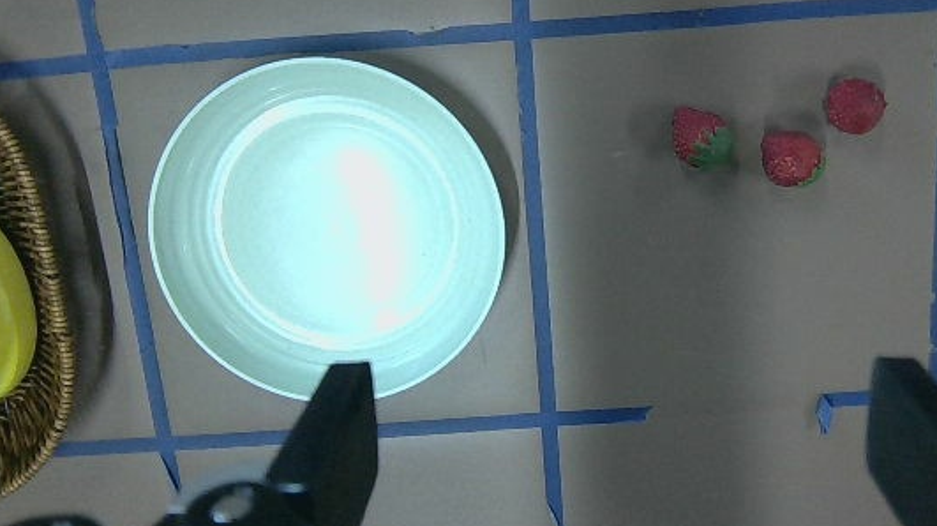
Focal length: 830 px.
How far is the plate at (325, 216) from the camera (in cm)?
46.4
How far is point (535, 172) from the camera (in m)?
0.478
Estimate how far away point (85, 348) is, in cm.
49.9
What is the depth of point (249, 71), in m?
0.441
